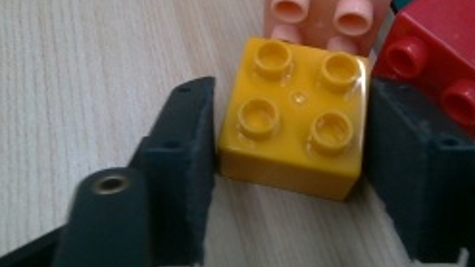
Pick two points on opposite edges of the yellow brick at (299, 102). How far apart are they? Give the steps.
True span: about 3.4 cm
Edge pixels: (283, 187), (310, 48)
Span in the image = sqrt((310 - 283)^2 + (187 - 48)^2) = 142 px
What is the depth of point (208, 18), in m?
0.134
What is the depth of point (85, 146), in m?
0.110
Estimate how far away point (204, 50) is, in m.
0.127
